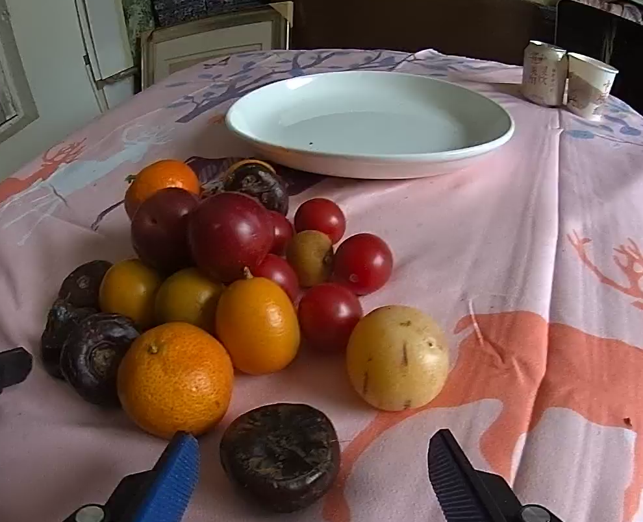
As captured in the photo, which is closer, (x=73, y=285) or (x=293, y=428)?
(x=293, y=428)

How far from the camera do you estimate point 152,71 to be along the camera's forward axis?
55.76 inches

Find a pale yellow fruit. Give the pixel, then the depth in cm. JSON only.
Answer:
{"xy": [397, 357], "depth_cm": 13.7}

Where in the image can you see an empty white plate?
[482,135]

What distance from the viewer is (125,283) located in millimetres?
180

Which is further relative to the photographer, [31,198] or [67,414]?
[31,198]

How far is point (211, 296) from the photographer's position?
0.17 metres

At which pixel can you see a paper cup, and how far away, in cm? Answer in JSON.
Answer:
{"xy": [590, 83], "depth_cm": 40.7}

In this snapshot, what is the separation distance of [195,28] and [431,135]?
4.507 feet

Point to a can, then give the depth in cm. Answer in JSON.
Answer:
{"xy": [545, 72], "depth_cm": 44.3}

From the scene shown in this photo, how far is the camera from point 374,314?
0.506 feet

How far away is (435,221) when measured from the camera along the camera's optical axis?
25.3 centimetres

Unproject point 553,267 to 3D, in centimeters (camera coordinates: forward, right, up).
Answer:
(20.9, 13.6, 0.1)

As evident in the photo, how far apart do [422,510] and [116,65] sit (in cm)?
179.1

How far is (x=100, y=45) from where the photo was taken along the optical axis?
125.9 centimetres

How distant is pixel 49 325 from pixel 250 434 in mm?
126

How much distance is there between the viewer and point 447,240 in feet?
0.77

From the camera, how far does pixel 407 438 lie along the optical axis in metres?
0.14

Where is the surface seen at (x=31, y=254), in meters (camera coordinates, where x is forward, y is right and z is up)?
(0.270, -0.239, 0.017)

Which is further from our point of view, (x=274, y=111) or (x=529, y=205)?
(x=274, y=111)

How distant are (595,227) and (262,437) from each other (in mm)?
262
